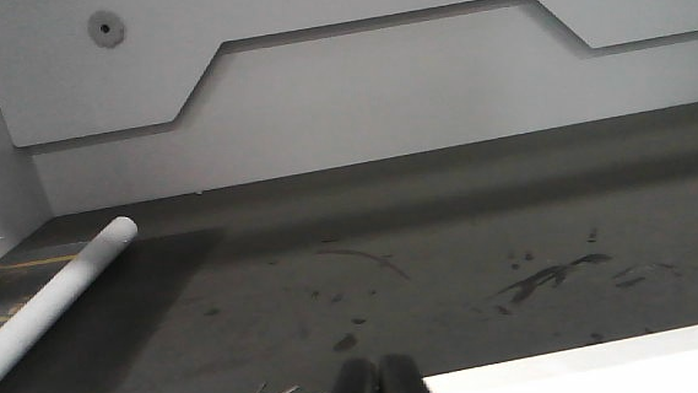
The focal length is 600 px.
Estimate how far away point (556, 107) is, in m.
1.10
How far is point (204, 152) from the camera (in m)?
1.05
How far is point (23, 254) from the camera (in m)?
0.86
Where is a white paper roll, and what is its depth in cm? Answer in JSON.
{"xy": [65, 291], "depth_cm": 63.7}
